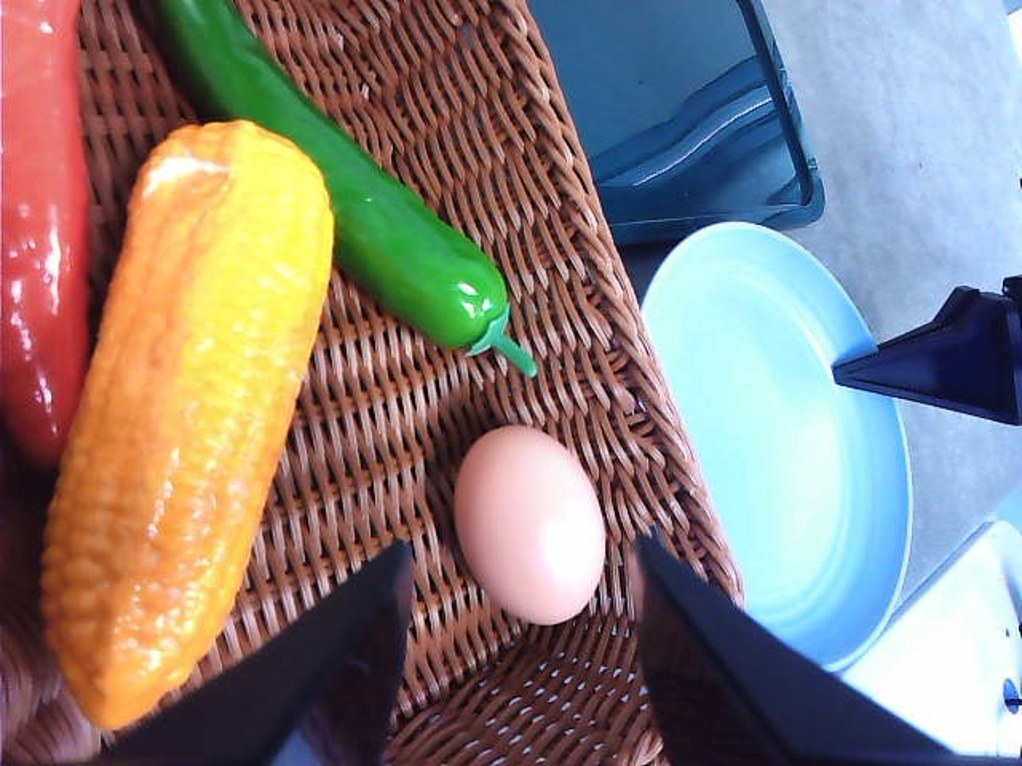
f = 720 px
Give the position of the green pepper in the camera frame (x right, y down, z forward), in mm.
(-32, -34, 212)

What are the coordinates, in mm, of the long orange-yellow vegetable in a camera-centered frame with axes x right, y down, z forward?
(-69, -17, 160)

From the gripper camera's point of view, where exactly is the pinkish-brown egg? Please answer with x, y, z in mm using the axes x right, y down, z forward.
(-1, 37, 209)

